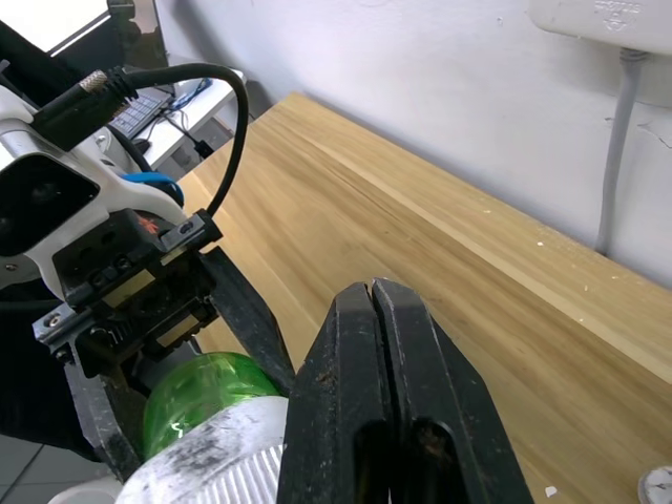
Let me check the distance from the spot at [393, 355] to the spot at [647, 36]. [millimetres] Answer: I'd say 184 millimetres.
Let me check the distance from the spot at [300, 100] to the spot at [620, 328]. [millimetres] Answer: I'd say 474 millimetres.
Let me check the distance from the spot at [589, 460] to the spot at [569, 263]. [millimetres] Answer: I'd say 136 millimetres.
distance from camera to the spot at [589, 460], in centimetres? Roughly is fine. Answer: The spot at [589, 460] sits about 23 centimetres away.
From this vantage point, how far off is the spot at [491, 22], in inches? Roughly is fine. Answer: Roughly 10 inches.
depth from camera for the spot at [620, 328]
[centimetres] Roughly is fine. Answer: Somewhere near 27 centimetres.
